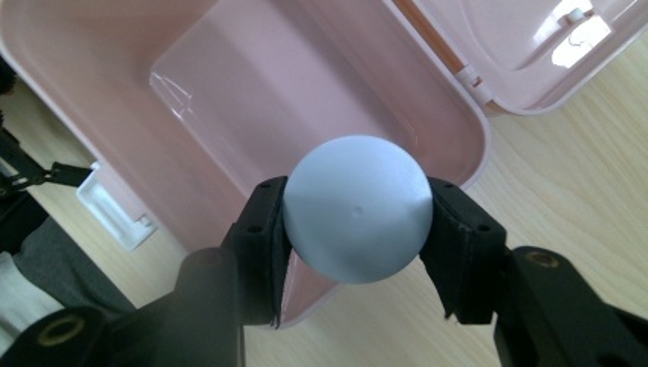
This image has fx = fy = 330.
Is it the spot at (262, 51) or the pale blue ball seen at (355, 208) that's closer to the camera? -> pale blue ball seen at (355, 208)
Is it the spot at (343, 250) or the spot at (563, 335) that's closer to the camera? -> spot at (563, 335)
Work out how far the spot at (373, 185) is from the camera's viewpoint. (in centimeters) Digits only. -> 8.7
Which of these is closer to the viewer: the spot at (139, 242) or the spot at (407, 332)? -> spot at (139, 242)
